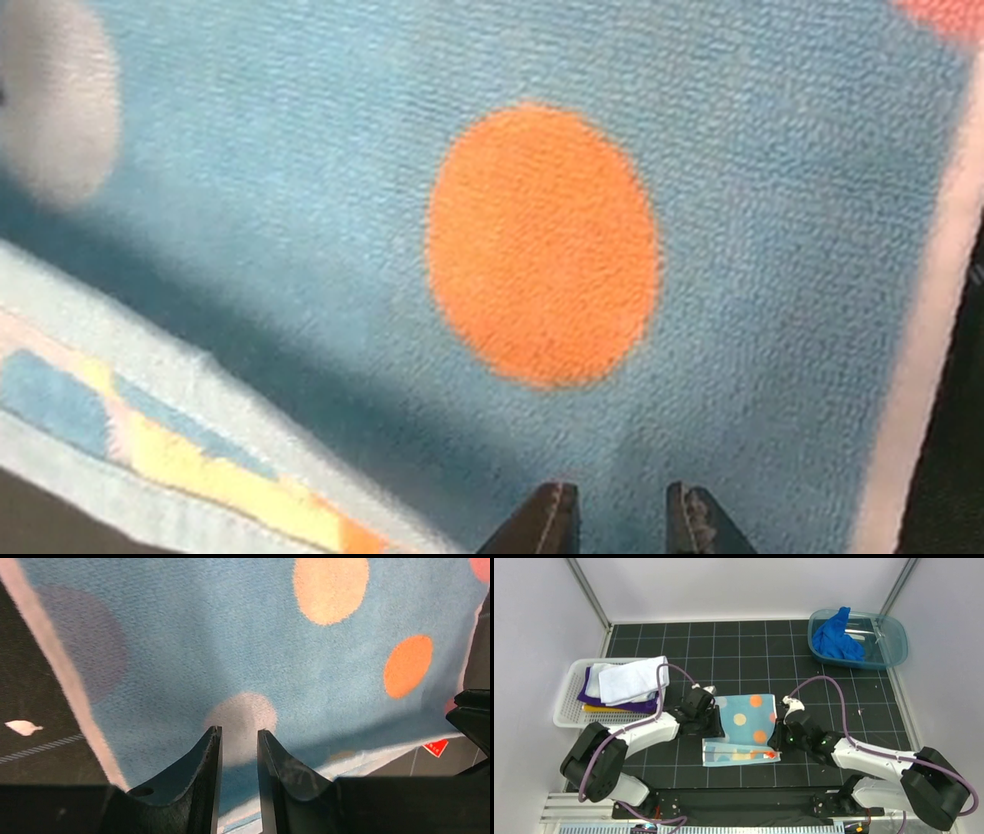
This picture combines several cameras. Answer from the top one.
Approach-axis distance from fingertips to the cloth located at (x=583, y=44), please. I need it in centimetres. The axial distance from the jaws to the cloth located at (x=583, y=44) is 5.9cm.
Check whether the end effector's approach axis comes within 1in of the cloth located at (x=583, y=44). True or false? False.
